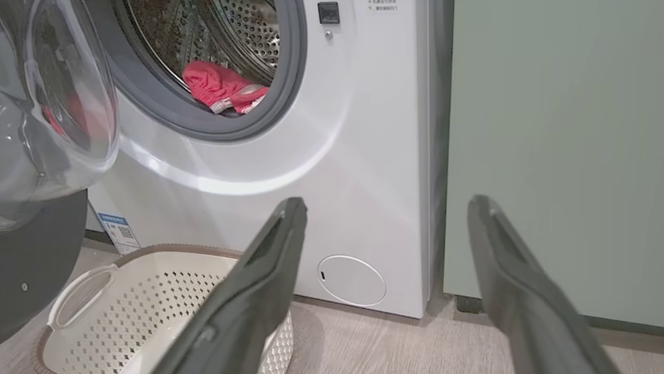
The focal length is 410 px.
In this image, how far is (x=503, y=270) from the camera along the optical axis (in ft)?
0.257

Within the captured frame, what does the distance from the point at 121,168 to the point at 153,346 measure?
0.303 m

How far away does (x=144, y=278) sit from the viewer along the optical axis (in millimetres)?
718

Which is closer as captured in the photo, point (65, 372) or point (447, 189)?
point (447, 189)

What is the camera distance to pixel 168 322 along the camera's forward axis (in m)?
0.755

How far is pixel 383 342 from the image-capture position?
2.209 feet

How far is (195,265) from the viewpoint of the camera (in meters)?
0.706

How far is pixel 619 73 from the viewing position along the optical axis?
1.201 ft

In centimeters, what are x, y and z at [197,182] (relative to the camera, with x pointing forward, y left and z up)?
(67.4, 20.9, 0.7)

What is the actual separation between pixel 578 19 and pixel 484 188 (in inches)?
8.56

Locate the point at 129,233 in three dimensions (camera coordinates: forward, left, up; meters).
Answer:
(0.829, 0.382, -0.090)

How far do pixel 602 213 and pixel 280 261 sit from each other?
0.495 metres

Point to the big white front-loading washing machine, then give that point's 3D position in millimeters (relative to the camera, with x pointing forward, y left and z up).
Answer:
(368, 120), at (485, -44, 80)

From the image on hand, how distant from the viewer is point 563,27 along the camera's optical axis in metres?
0.364

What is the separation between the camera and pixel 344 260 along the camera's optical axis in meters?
0.643

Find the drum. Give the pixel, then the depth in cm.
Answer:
(217, 2), 85.6 cm

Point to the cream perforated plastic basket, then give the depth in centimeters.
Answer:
[144,311], 72.7 centimeters

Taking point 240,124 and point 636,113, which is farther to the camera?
point 240,124

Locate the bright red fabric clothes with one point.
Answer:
[217, 86]

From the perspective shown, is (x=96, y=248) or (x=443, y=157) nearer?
(x=443, y=157)

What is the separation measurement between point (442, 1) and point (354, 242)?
353 millimetres
